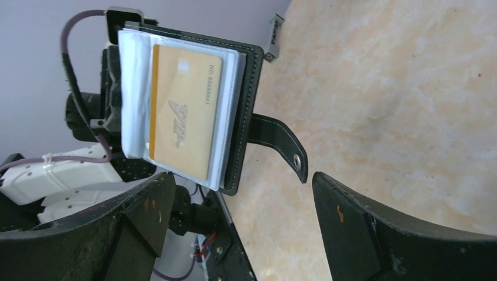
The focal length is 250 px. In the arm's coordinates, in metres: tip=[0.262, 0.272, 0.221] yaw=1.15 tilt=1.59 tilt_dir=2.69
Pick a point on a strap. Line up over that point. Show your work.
Strap: at (271, 134)
Where the gripper would land: (417, 250)
Gap right in the image ≈ 0.005 m, after correcting for the viewing angle (in raw pixels, the point is left of the landing spot)
Gap up in the image ≈ 0.043 m
Image right, in the arm's axes = (cos(yaw), sin(yaw)) = (cos(1.15), sin(1.15)) = (0.408, 0.913)
Image up, in the arm's axes = (-sin(yaw), cos(yaw)) = (-0.913, 0.408)
Move = gap right * image right + gap up * image up = 0.005 * (0.408, 0.913) + 0.043 * (-0.913, 0.408) = (-0.037, 0.022) m
Target = tip + move = (0.262, 0.272) + (-0.037, 0.022) = (0.225, 0.294) m
Length of the move = sqrt((-0.037)^2 + 0.022^2) = 0.043 m
Lined up to begin with (within 0.02 m)? 0.043 >= 0.02, so no
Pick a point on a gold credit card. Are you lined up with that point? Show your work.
Gold credit card: at (185, 69)
Where the gripper would land: (417, 250)
Gap right in the image ≈ 0.005 m, after correcting for the viewing angle (in raw pixels, the point is left of the landing spot)
Gap up in the image ≈ 0.060 m
Image right, in the arm's axes = (cos(yaw), sin(yaw)) = (cos(1.15), sin(1.15)) = (0.408, 0.913)
Image up, in the arm's axes = (-sin(yaw), cos(yaw)) = (-0.913, 0.408)
Move = gap right * image right + gap up * image up = 0.005 * (0.408, 0.913) + 0.060 * (-0.913, 0.408) = (-0.053, 0.029) m
Target = tip + move = (0.262, 0.272) + (-0.053, 0.029) = (0.209, 0.301) m
Length of the move = sqrt((-0.053)^2 + 0.029^2) = 0.060 m
Lined up (within 0.02 m)? 0.060 >= 0.02, so no
